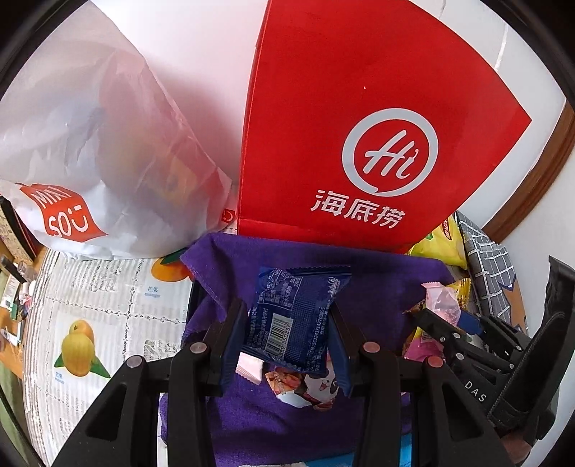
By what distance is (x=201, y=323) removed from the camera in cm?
16.5

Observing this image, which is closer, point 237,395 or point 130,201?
point 130,201

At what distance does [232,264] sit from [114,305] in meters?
0.142

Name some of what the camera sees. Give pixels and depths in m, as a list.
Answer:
- red bag (359,126): 0.127 m
- blue packet (296,320): 0.108 m

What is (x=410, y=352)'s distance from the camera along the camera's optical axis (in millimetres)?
178

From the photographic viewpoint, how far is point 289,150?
0.147 metres

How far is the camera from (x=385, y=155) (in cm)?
14.5

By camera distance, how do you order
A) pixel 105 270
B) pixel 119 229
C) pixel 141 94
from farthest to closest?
pixel 105 270 → pixel 119 229 → pixel 141 94

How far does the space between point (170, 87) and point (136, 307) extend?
0.243 metres

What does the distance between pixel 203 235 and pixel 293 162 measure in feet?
0.411

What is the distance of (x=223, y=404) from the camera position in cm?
15.3

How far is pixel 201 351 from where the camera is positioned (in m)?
0.072

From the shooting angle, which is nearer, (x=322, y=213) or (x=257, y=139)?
(x=257, y=139)

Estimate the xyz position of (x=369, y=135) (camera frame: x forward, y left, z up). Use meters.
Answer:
(0.133, -0.061, 0.080)

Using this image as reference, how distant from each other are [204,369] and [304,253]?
17.6cm

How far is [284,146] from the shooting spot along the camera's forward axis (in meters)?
0.144

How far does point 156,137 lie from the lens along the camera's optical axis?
5.05 inches

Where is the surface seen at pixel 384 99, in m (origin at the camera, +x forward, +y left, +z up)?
(0.107, -0.065, 0.097)
